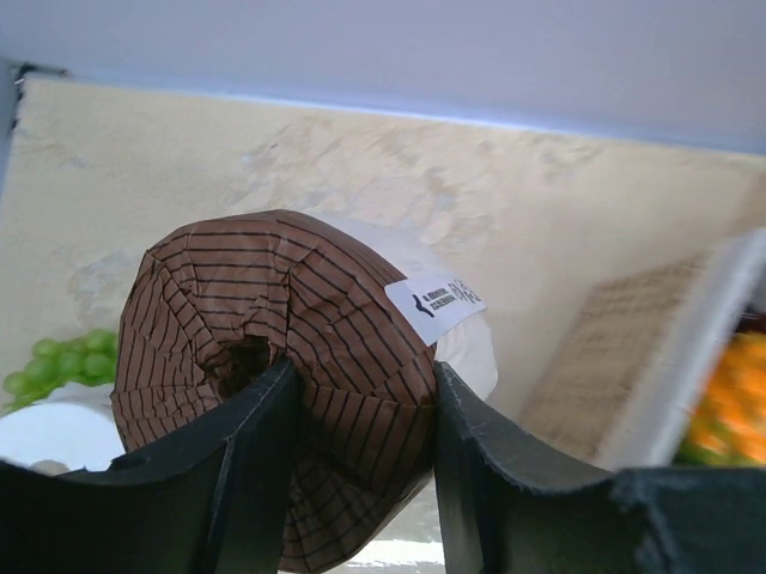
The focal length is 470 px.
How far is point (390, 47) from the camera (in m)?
0.398
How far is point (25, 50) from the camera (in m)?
0.425
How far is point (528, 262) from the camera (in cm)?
45.7
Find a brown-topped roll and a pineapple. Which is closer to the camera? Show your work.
Brown-topped roll: at (232, 293), depth ≈ 13.8 cm
Pineapple: at (727, 427), depth ≈ 26.4 cm
Comparison: 13.8 < 26.4
Closer to the camera: brown-topped roll
